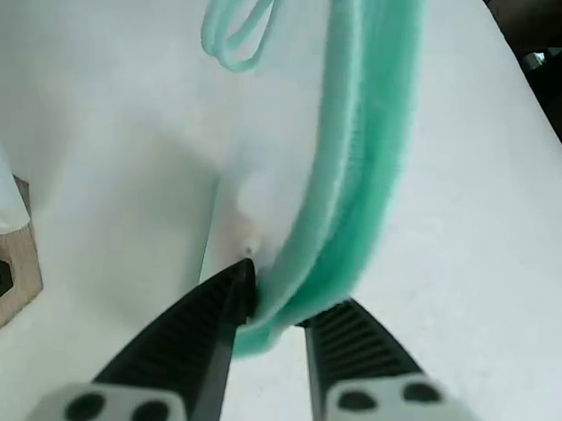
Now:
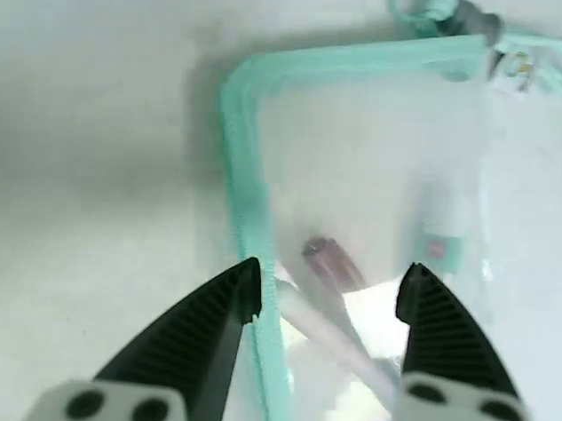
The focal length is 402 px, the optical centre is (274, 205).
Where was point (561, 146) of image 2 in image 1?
[554, 240]
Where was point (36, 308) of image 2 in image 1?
[236, 360]
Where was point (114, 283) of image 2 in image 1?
[274, 345]
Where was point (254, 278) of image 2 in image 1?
on the gripper
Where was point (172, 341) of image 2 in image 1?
on the gripper
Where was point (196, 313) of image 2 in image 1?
on the gripper
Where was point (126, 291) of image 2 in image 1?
[280, 350]
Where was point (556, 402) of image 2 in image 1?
out of view
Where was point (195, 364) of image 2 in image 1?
on the gripper
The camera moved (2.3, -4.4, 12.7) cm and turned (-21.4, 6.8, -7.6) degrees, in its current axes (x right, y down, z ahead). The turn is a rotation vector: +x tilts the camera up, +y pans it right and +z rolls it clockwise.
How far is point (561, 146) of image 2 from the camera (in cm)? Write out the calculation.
Match in image 1: (554, 240)
Lens distortion: small
Without the rotation = (554, 240) rotated by (21.4, -6.8, 7.6) degrees = (496, 123)
Shift in x = 496 − 561 = -65 px
Pixels from centre = 496 − 274 = 222 px
Depth = (focal length × move right − pixels from centre × move ahead) / shift = (402 × 2.3 − 222 × 12.7) / (-65) = (924.6 − 2819.4) / (-65) = -1894.8 / (-65) = 29.2 cm
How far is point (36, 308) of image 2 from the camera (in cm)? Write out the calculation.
Match in image 1: (236, 360)
Lens distortion: small
Without the rotation = (236, 360) rotated by (21.4, -6.8, 7.6) degrees = (181, 195)
Shift in x = 181 − 36 = 145 px
Pixels from centre = 181 − 274 = -93 px
Depth = (focal length × move right − pixels from centre × move ahead) / shift = (402 × 2.3 − (-93) × 12.7) / 145 = (924.6 − (-1181.1)) / 145 = 2105.7 / 145 = 14.5 cm
